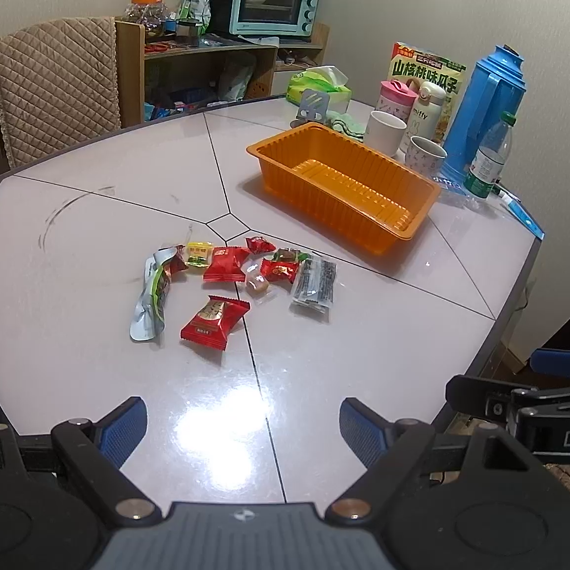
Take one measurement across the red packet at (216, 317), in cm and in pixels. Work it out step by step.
True span ≈ 5.6 cm
Edges: (201, 343), (228, 298)
Span in the image = √((228 − 201)² + (343 − 298)²) = 52 px
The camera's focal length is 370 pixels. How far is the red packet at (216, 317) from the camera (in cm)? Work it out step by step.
Distance from the camera = focal length × true span / span in the image = 370 × 5.6 / 52 = 39.8 cm
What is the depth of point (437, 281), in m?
0.498
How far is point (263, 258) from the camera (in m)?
0.477
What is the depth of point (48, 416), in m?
0.316
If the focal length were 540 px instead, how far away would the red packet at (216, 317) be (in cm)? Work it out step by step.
Distance from the camera = focal length × true span / span in the image = 540 × 5.6 / 52 = 58.2 cm
